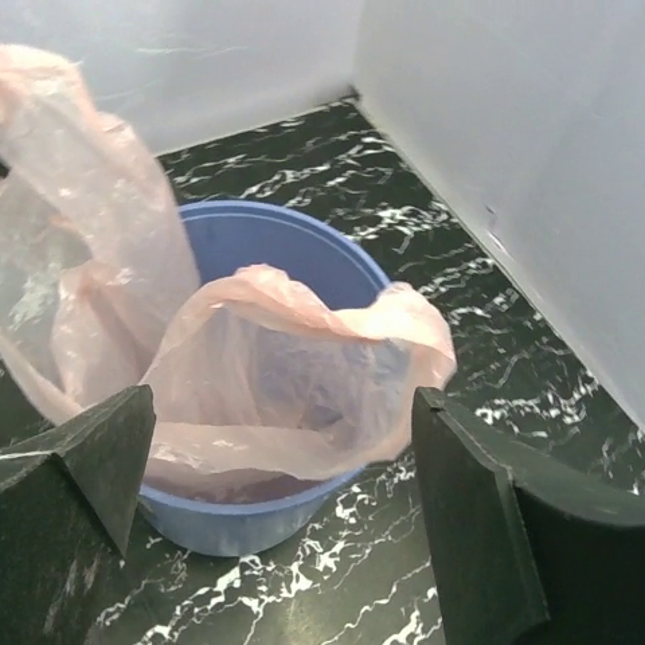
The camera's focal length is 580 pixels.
**Moving left or right — which one takes the gripper toward the trash bin at (246, 234)?**
left

**Destination is the trash bin at (246, 234). Moving the trash bag at (63, 234) there: closer to the camera or farther from the camera?**
farther

**which way must the trash bag at (63, 234) travel sideways to end up centred in the photo?**
right

